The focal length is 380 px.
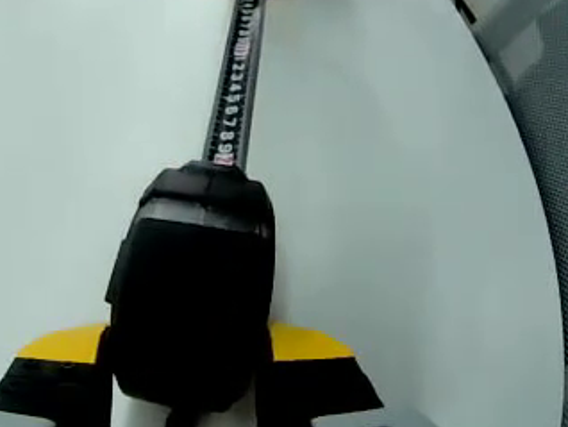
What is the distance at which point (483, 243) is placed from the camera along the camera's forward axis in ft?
0.774

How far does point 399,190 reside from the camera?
0.783 ft

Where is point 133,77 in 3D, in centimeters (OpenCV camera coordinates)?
(-10.3, -9.3, 23.3)

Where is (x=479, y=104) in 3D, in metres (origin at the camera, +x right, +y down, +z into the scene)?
(0.187, -0.089, 0.306)

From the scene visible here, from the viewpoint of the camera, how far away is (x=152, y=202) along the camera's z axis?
0.305 feet

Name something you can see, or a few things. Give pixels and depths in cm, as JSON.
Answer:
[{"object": "case", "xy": [190, 279], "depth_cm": 9.0}]

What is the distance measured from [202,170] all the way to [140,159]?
114 mm

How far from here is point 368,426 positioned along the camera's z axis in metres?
0.071

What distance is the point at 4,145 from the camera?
0.185 meters

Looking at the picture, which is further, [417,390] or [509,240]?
[509,240]

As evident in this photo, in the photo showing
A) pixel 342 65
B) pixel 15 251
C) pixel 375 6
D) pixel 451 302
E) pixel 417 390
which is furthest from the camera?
pixel 375 6

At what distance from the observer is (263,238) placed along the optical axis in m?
0.098

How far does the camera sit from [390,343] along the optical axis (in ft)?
0.631

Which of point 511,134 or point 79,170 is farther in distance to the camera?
point 511,134

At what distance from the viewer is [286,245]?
8.02 inches

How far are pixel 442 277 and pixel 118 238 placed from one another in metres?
0.189

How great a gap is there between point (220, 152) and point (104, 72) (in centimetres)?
11.3

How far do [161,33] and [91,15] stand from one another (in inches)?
2.79
